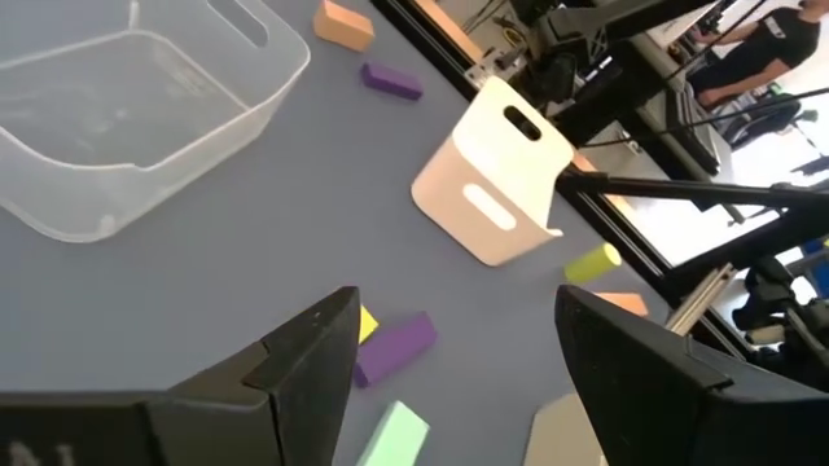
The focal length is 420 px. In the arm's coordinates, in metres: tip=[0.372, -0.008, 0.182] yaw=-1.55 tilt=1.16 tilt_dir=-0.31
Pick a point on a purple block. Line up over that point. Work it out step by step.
Purple block: at (394, 348)
Going straight down, the gripper lands at: (235, 453)
Gap right in the image ≈ 0.088 m
Gap up in the image ≈ 0.078 m
Image right, in the arm's axes = (cos(yaw), sin(yaw)) = (cos(-1.55), sin(-1.55)) = (0.021, -1.000)
Image up, in the arm's axes = (-sin(yaw), cos(yaw)) = (1.000, 0.021)
Move = gap right × image right + gap up × image up = 0.088 × (0.021, -1.000) + 0.078 × (1.000, 0.021) = (0.080, -0.086) m
New position = tip + move = (0.372, -0.008) + (0.080, -0.086) = (0.452, -0.094) m
Distance to move = √(0.080² + (-0.086)²) = 0.117 m
Lined up before moving (within 0.02 m)? 0.117 ≥ 0.02, so no
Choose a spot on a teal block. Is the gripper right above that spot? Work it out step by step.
Teal block: at (393, 434)
Going straight down, the gripper lands at: (235, 453)
Gap right in the image ≈ 0.086 m
Gap up in the image ≈ 0.019 m
Image right, in the arm's axes = (cos(yaw), sin(yaw)) = (cos(-1.55), sin(-1.55)) = (0.021, -1.000)
Image up, in the arm's axes = (-sin(yaw), cos(yaw)) = (1.000, 0.021)
Move = gap right × image right + gap up × image up = 0.086 × (0.021, -1.000) + 0.019 × (1.000, 0.021) = (0.021, -0.086) m
New position = tip + move = (0.372, -0.008) + (0.021, -0.086) = (0.393, -0.094) m
Distance to move = √(0.021² + (-0.086)²) = 0.089 m
Lined up (within 0.02 m)? 0.089 ≥ 0.02, so no
